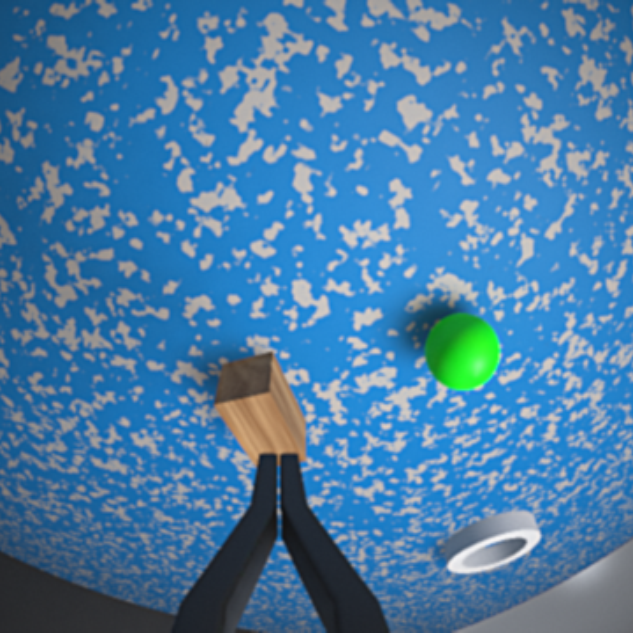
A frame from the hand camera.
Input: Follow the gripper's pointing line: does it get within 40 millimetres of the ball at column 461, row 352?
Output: No
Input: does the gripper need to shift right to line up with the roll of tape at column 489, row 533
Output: Yes
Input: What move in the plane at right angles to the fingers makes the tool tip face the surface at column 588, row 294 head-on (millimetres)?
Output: Right 184 millimetres, up 57 millimetres
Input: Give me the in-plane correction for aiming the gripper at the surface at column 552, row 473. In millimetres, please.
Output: Right 252 millimetres, down 126 millimetres
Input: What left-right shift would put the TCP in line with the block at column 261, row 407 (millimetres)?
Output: Left 9 millimetres
